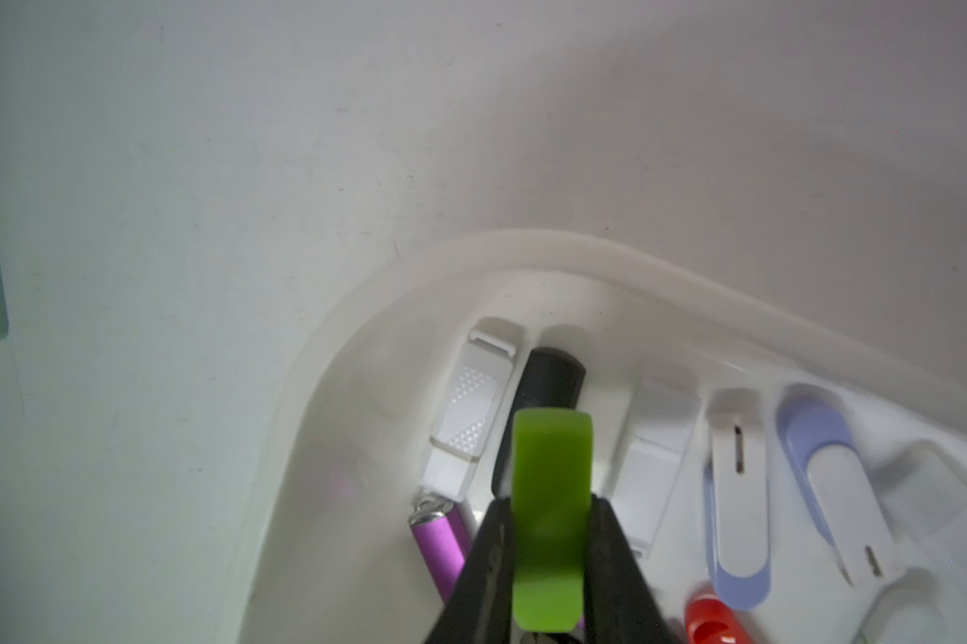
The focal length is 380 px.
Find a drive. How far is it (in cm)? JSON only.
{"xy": [553, 453], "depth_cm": 8.5}
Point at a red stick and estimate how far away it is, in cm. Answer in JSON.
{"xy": [710, 621], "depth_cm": 13.2}
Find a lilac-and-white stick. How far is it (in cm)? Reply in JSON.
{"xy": [735, 494], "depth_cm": 12.1}
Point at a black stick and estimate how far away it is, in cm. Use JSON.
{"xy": [550, 376], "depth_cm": 11.9}
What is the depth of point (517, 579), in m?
0.08
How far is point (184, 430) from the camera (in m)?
0.14
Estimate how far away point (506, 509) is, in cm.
8.8
